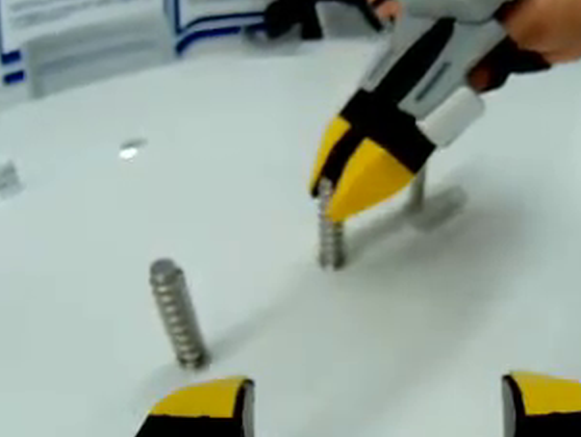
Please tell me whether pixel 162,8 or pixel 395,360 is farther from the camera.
Pixel 162,8
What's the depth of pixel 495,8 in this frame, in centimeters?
16.0cm
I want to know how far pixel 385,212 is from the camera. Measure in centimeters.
29.8cm
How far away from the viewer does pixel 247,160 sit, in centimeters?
40.1cm
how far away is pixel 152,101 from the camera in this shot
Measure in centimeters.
65.7cm
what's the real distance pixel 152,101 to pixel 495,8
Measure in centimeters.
60.9cm
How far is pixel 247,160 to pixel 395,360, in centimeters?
26.8cm
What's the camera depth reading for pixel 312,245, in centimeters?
26.9cm
